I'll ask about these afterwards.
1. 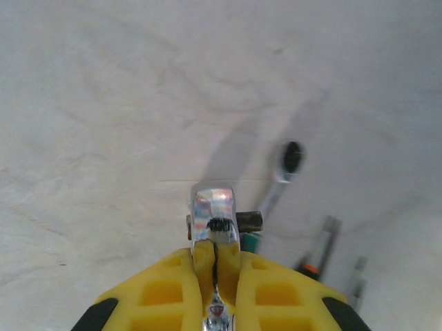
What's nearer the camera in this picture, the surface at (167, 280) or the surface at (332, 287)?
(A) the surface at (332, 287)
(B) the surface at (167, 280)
B
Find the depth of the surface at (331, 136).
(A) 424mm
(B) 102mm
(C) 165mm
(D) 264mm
D
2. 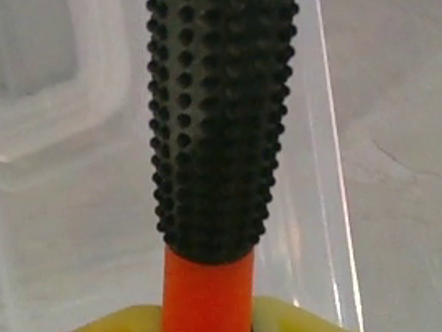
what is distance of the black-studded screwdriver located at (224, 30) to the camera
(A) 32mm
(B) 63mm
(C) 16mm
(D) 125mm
B
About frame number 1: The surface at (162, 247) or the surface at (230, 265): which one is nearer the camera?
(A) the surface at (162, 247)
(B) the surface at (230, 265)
B
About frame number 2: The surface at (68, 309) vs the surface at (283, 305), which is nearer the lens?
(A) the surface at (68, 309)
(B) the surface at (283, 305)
B
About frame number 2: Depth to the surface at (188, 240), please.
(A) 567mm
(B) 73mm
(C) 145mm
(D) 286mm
B
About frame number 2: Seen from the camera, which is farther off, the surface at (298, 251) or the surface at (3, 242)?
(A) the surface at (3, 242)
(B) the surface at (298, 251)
B
